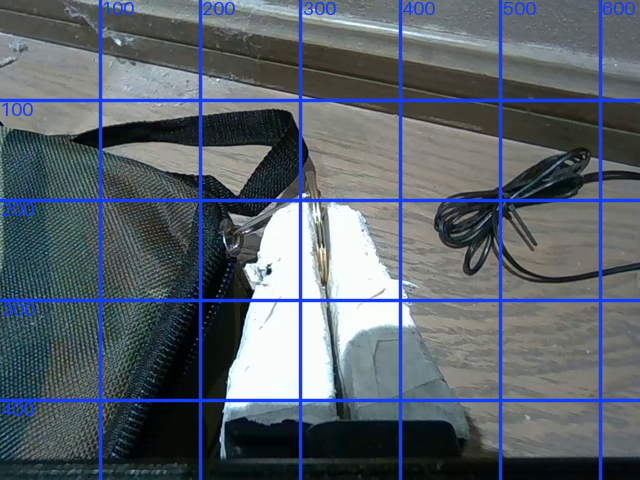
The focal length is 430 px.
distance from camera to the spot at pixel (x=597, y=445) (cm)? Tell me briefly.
Close to 26.6 cm.

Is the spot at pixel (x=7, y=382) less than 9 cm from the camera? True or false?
False

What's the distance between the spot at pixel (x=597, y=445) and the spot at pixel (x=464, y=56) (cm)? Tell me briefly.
Roughly 25.1 cm.

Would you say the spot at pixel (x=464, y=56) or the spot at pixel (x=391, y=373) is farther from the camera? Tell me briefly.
The spot at pixel (x=464, y=56), by depth.

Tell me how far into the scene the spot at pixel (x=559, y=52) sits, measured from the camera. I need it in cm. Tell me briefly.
26.9 cm or so.

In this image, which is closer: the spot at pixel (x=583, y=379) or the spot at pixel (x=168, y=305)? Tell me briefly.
Closer: the spot at pixel (x=168, y=305)

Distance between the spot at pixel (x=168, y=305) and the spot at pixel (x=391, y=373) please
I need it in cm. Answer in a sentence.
It comes to 7.5 cm.

